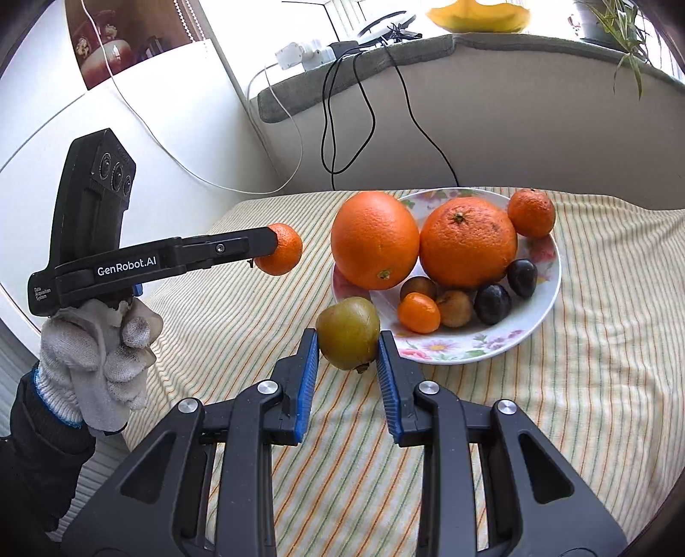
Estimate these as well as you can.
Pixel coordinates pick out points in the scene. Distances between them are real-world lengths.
Q1. Measure the straight-line distance from the point at (385, 441) to the point at (456, 64). A rough figure will do.
A1. Around 45 centimeters

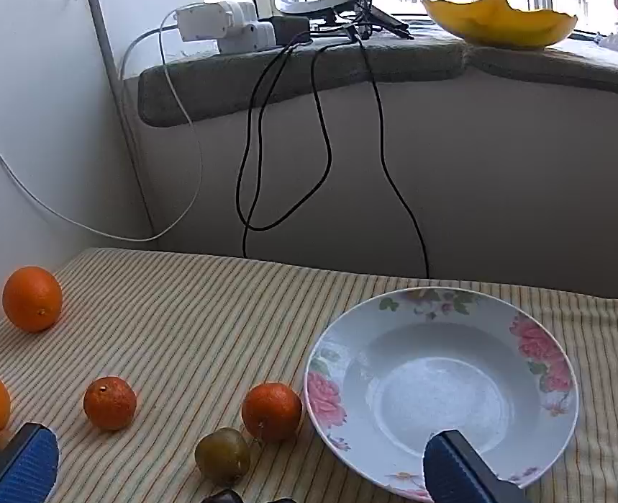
Q2. Measure the straight-line distance from the point at (611, 247) to the point at (419, 241). A rough figure will do.
A2. Around 26 centimeters

